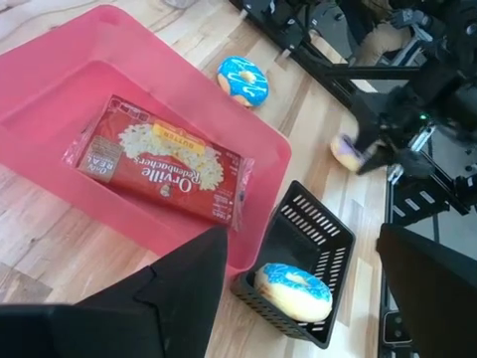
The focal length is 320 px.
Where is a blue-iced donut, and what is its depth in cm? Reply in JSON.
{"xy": [241, 80], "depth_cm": 46.9}
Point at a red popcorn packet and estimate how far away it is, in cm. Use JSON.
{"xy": [138, 153], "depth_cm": 32.4}
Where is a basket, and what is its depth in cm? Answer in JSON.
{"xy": [308, 243], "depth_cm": 43.7}
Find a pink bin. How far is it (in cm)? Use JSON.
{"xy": [32, 94], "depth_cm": 29.6}
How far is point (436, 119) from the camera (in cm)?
44.3
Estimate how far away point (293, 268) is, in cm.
33.4
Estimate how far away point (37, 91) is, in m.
0.302
